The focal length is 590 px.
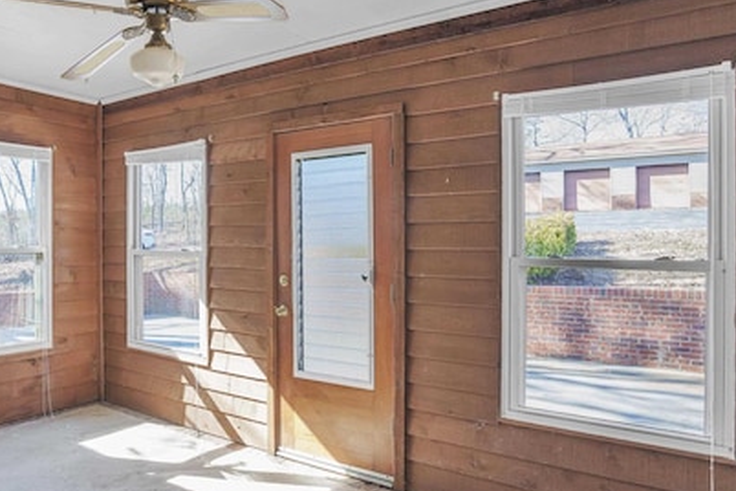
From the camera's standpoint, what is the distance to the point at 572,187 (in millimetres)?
2878

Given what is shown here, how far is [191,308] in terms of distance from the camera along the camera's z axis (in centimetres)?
413

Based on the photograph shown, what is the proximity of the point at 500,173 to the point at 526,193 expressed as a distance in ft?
0.50

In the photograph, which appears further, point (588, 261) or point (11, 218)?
point (11, 218)

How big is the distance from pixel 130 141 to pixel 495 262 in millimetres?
2982

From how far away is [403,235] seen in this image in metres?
3.21

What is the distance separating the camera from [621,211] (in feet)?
9.14

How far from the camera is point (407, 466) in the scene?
10.6 ft

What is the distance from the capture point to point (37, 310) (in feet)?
13.7

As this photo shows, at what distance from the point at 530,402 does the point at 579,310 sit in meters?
0.49

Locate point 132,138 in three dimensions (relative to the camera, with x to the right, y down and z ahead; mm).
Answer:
(-1846, -841, 4406)

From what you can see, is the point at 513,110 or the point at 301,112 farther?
the point at 301,112

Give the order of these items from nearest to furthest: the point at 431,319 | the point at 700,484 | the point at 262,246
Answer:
1. the point at 700,484
2. the point at 431,319
3. the point at 262,246

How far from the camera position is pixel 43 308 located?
4.19 m

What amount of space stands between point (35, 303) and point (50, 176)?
970mm

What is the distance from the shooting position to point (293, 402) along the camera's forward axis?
3589 millimetres

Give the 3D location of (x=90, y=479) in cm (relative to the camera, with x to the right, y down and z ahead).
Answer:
(-156, 131, 315)

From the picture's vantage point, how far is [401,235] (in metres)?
3.21

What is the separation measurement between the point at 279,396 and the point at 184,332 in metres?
0.99

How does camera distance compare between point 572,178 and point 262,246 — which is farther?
point 262,246

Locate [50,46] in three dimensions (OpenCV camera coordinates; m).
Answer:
(-1.89, -1.19, 3.27)

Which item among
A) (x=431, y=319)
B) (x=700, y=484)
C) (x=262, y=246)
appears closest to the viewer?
(x=700, y=484)

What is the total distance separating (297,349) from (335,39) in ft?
6.03
